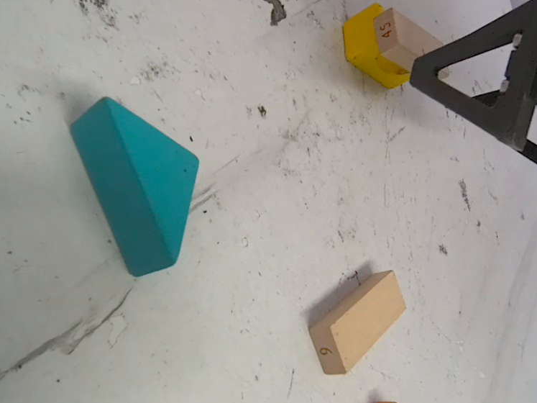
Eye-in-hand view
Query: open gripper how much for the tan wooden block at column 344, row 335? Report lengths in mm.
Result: 30 mm
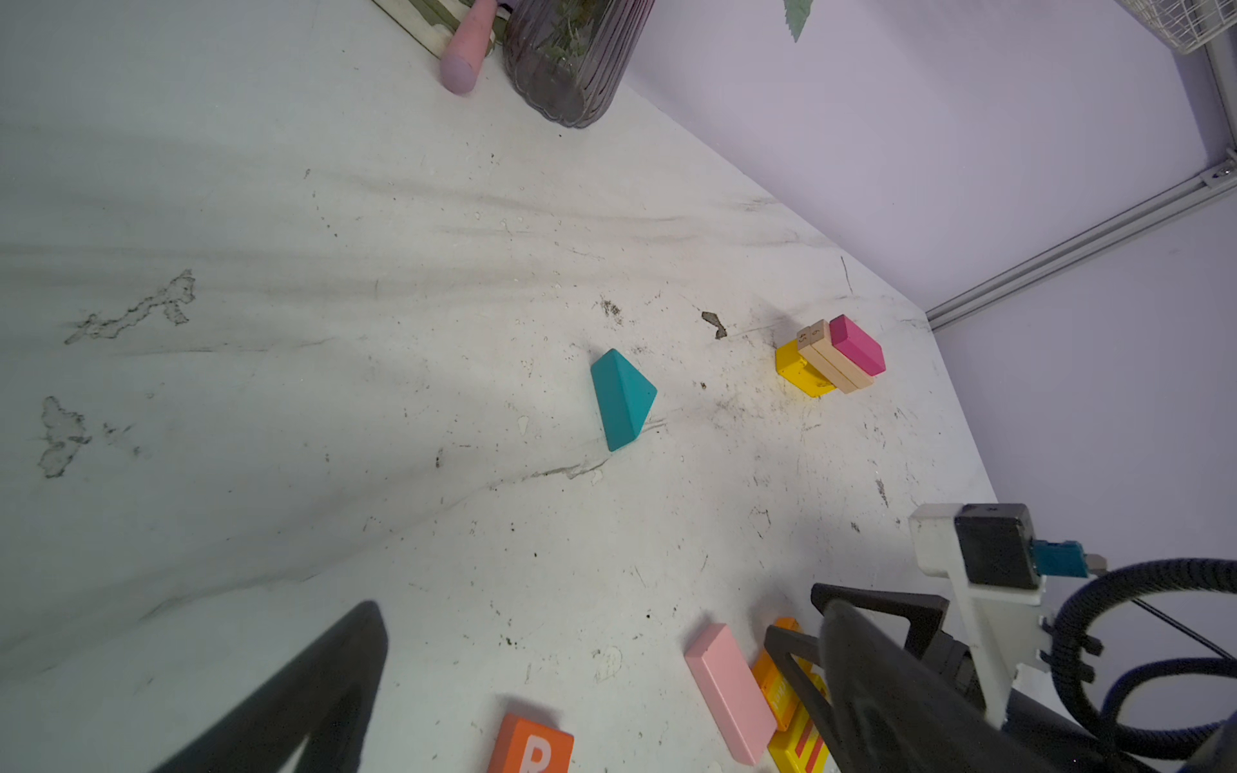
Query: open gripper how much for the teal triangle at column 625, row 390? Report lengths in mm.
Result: 39 mm
